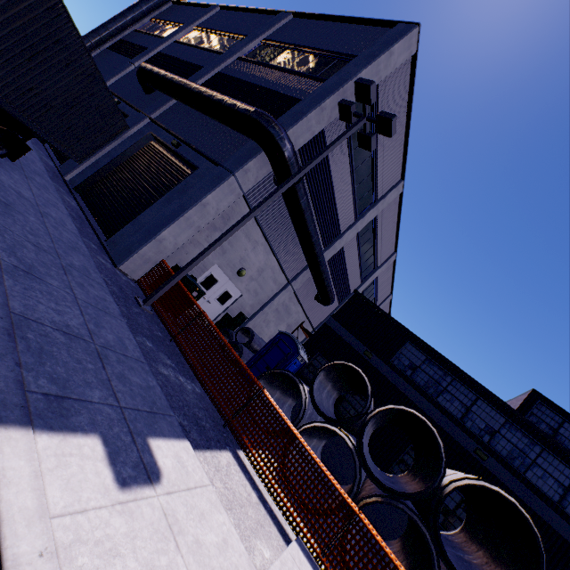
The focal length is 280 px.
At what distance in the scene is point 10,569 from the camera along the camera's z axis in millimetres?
1714

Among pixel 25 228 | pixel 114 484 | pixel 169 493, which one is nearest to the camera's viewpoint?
pixel 114 484

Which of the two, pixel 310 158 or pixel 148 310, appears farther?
pixel 310 158

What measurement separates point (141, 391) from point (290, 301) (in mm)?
14147

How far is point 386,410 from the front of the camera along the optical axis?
742 centimetres

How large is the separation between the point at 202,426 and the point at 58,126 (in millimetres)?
9515

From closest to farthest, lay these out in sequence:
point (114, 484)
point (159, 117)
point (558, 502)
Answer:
1. point (114, 484)
2. point (558, 502)
3. point (159, 117)

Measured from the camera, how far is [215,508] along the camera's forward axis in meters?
3.86

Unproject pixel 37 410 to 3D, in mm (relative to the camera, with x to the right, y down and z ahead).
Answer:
(-2368, 1199, 2730)

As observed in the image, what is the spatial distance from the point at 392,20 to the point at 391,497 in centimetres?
1737

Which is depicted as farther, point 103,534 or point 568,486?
point 568,486

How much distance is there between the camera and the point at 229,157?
1066cm

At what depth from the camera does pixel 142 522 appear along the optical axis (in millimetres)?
2744

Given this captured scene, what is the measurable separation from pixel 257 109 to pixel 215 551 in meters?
10.8

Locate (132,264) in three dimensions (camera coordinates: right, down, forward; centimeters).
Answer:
(-515, -68, 960)

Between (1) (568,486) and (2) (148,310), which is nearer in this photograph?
(2) (148,310)

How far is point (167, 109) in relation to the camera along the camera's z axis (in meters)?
14.6

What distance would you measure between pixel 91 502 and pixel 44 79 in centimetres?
896

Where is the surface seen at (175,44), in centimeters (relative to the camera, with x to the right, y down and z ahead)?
(-732, -1611, 1912)

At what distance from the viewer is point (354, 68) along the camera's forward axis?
11.3 metres

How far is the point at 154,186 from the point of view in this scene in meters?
12.0

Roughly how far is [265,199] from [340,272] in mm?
12311

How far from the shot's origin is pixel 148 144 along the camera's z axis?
45.8ft
